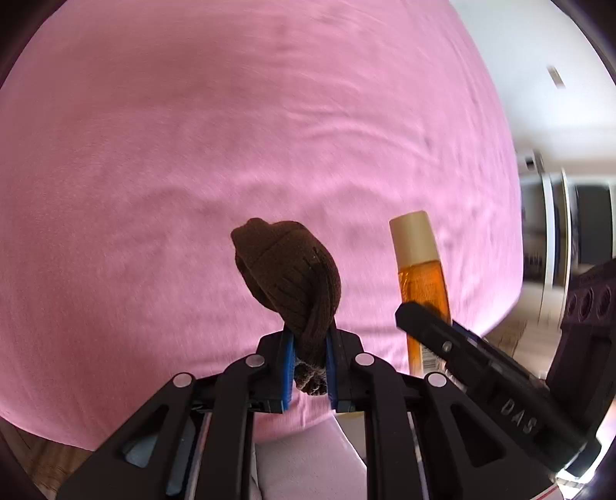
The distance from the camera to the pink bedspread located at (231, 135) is 215mm.
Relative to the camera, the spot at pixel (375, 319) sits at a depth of 297mm.
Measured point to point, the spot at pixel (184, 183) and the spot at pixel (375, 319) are 278mm apart.
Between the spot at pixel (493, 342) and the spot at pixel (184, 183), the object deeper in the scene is the spot at pixel (493, 342).
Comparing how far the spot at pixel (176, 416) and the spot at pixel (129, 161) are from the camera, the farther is the spot at pixel (129, 161).
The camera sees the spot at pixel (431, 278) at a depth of 140mm.
